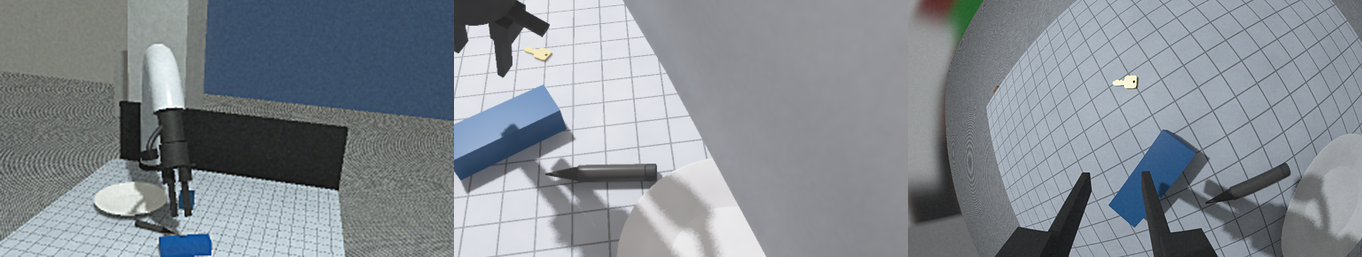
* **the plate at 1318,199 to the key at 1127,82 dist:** 0.33 meters
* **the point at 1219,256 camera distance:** 0.20 meters
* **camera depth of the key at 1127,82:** 0.25 meters
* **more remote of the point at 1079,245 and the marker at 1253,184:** the point at 1079,245
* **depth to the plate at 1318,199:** 0.15 meters
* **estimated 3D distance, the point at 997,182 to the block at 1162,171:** 2.03 meters
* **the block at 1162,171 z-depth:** 0.20 meters
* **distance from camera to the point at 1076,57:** 0.29 meters
